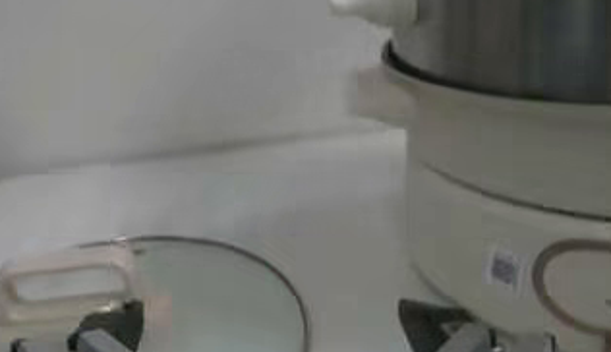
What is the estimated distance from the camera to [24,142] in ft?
2.290

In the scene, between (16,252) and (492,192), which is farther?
(16,252)

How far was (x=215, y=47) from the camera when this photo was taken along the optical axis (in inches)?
26.77

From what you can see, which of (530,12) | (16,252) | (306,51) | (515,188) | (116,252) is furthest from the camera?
(306,51)

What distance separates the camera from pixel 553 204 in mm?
325

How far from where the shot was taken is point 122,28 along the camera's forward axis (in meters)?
0.663

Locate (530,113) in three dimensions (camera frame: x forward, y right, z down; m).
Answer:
(0.306, 0.103, -0.029)

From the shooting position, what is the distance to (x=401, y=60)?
1.282ft

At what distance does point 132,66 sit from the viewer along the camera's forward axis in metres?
0.679

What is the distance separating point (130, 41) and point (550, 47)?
48.9 cm

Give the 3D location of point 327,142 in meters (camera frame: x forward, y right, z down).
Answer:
(0.714, 0.022, -0.038)

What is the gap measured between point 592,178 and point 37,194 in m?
0.535

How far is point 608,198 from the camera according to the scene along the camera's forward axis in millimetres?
309

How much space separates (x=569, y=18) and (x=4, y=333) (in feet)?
1.173

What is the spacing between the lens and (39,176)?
694mm

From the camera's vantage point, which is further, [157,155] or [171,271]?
[157,155]

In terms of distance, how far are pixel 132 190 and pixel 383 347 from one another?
34.5 cm

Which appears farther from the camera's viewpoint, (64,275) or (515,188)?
(64,275)

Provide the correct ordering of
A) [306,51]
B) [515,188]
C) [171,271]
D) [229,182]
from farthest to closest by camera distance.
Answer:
[306,51]
[229,182]
[171,271]
[515,188]

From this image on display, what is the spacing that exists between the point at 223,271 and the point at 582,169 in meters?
0.260

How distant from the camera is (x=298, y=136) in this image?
72.6cm

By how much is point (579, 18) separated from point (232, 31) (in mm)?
450

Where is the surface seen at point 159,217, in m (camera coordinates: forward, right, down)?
(0.571, -0.135, 0.038)
